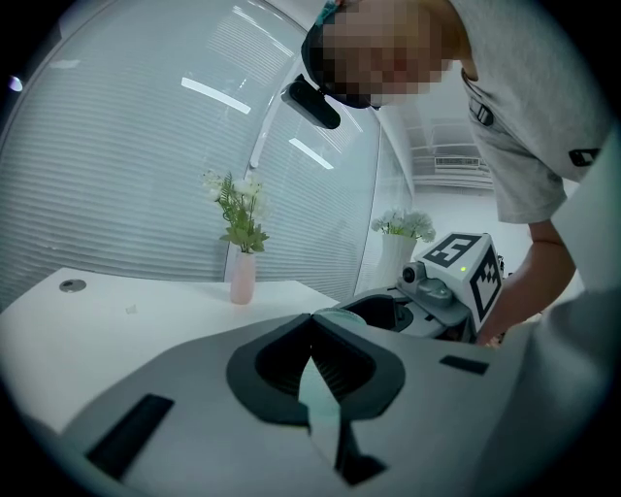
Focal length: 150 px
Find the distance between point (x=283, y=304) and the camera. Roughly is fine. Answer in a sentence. It's about 39 centimeters away.
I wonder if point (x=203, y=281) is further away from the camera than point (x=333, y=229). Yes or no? no
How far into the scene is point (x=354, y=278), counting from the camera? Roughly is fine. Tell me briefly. Approximately 125 centimeters.
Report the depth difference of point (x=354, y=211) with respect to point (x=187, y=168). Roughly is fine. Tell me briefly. 72 centimeters behind.
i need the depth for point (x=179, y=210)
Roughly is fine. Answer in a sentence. I'd estimate 37 centimeters.
